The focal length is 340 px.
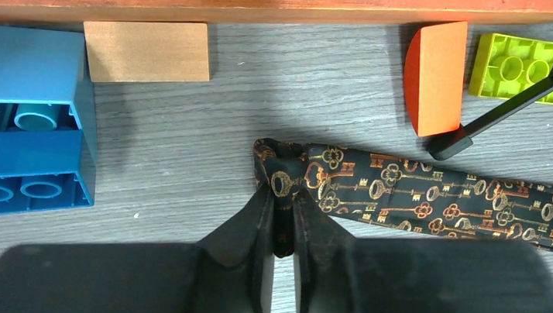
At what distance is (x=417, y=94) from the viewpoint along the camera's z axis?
0.16 m

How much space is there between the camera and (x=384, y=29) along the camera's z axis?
0.17m

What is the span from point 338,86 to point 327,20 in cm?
3.6

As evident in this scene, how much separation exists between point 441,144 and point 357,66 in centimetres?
6.1

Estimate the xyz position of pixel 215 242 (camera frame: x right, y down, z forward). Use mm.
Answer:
(-15, 21, 81)

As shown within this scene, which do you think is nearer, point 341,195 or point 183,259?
point 183,259

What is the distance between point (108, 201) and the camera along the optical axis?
17.2 centimetres

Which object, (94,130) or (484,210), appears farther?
(484,210)

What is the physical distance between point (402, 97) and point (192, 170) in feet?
0.38

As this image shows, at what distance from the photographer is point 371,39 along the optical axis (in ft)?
0.54

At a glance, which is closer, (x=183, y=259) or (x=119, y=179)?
(x=183, y=259)

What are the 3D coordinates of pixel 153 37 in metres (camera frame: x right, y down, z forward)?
(-0.052, -0.050, 0.142)

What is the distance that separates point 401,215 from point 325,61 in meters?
0.09

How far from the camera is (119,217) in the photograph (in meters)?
0.17

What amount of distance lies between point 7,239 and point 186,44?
0.439 feet

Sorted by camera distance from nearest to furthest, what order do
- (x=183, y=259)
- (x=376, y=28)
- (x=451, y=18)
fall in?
(x=183, y=259)
(x=451, y=18)
(x=376, y=28)

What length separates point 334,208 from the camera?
0.574 feet

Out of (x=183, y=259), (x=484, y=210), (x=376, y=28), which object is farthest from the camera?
(x=484, y=210)

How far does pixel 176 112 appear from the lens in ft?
0.54

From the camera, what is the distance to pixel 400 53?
0.557 ft

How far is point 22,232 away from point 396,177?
19.2 cm

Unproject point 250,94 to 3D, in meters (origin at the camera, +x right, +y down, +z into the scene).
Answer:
(-0.013, -0.031, 0.166)

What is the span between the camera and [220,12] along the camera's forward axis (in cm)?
11.9
